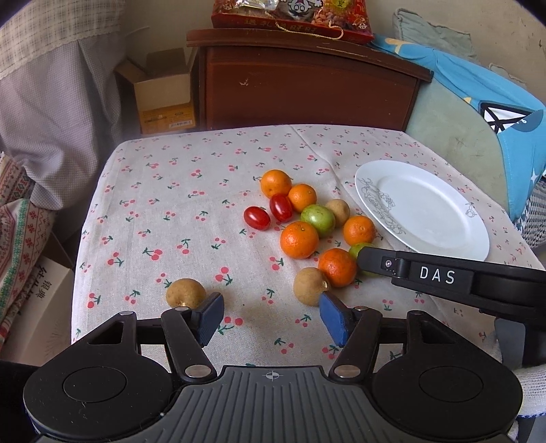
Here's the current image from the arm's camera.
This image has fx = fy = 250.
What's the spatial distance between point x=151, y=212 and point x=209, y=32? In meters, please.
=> 0.283 m
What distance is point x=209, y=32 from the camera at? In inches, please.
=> 11.0 in
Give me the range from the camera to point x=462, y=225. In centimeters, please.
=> 27.7 cm
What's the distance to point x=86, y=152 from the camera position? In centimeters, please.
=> 36.3 cm
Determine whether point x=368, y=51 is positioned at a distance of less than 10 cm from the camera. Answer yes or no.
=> no
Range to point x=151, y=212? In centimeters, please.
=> 23.5 cm
